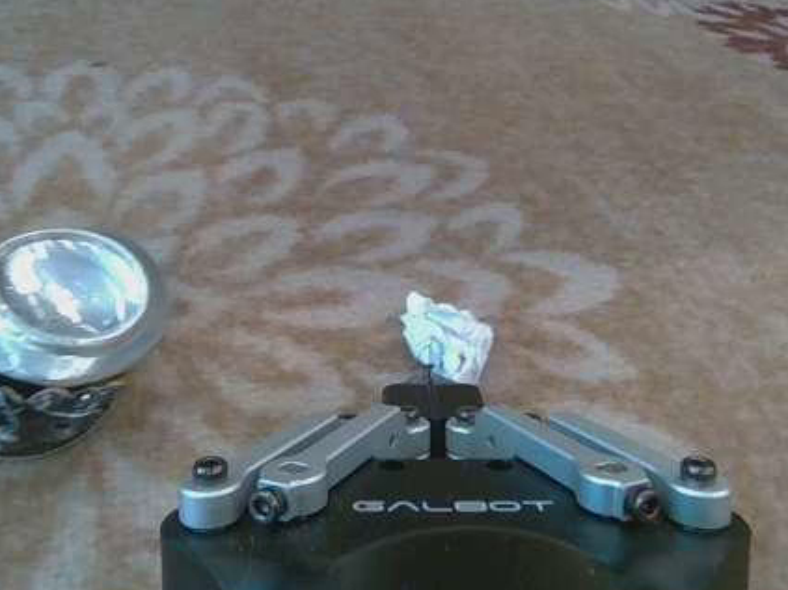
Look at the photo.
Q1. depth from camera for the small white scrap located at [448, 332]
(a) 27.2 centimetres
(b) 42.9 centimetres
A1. a

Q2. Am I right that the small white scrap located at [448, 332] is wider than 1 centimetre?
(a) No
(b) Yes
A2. b

